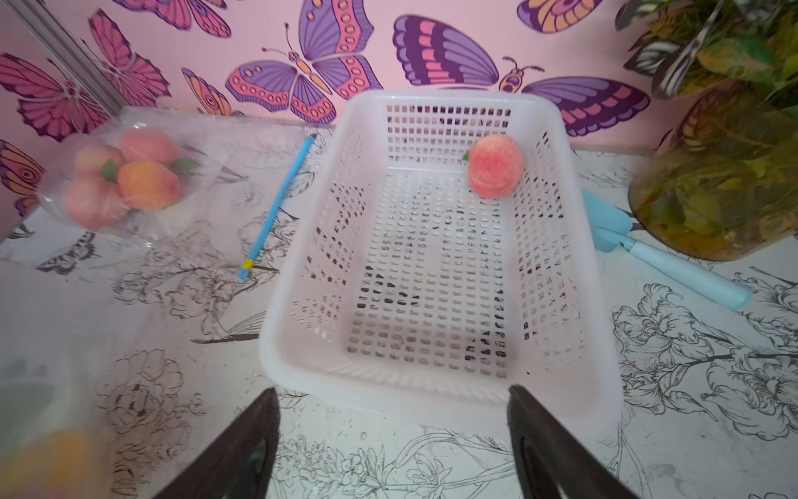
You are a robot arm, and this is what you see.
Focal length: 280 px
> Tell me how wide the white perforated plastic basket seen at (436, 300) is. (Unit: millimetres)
Around 275 mm, I'd say.
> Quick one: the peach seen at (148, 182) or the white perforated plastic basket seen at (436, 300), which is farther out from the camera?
Probably the peach.
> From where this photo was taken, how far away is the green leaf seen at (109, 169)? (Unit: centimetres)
Close to 41.0 cm.
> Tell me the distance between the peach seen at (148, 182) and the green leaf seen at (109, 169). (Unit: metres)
0.066 m or so.
